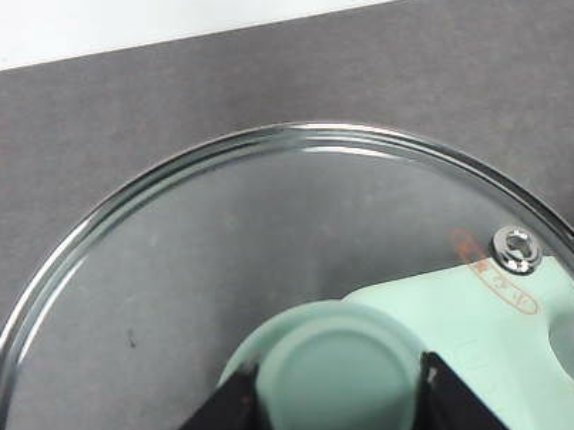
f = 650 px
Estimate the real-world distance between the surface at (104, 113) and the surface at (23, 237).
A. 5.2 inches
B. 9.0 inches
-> A
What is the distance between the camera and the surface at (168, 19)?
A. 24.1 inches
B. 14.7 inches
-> A
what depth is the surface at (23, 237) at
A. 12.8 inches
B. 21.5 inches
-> B
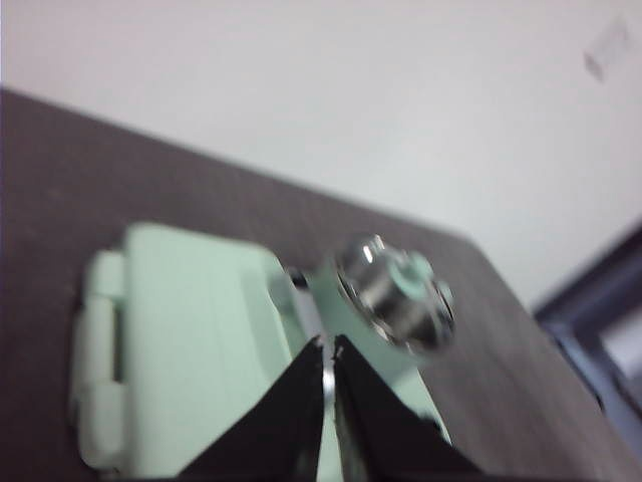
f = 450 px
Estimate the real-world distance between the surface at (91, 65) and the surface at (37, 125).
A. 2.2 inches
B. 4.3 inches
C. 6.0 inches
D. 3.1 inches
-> B
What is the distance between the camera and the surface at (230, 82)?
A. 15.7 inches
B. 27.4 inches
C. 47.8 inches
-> B
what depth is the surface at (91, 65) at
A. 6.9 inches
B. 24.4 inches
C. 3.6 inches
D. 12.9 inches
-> B
